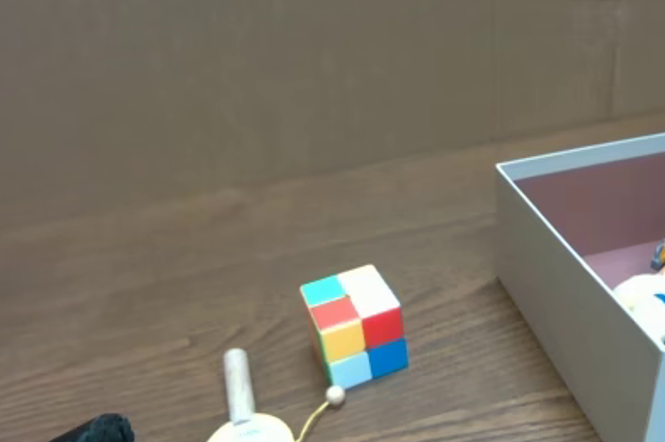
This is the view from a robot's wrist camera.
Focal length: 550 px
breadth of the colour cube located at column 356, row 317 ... 5cm.
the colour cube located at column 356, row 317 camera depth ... 31cm.
